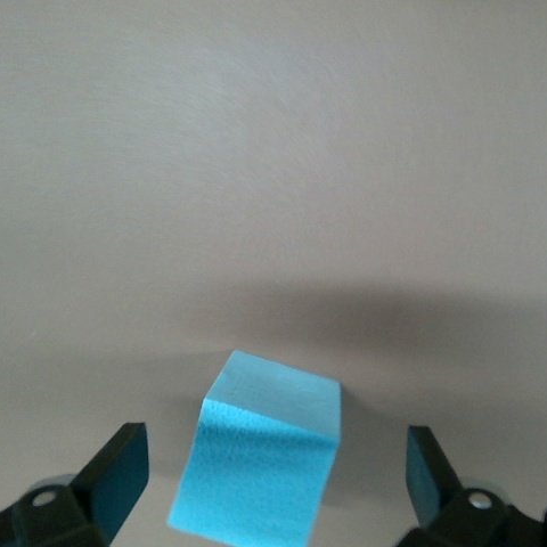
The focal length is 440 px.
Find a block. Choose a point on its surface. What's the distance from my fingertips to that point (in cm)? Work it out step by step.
Where the fingertips would meet: pixel (281, 435), depth ≈ 16.4 cm
Block: pixel (268, 432), depth ≈ 18.2 cm
Ahead = object depth − fingertip depth = 18.2 − 16.4 = 1.8 cm
Right of the fingertips ≈ -0.7 cm
Down from the fingertips ≈ 0.5 cm
Total distance = √(ahead² + right² + down²) = √(1.8² + (-0.7)² + 0.5²) = 2.0 cm
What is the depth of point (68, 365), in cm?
24.7
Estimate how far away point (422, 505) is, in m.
0.128
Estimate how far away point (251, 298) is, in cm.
23.9
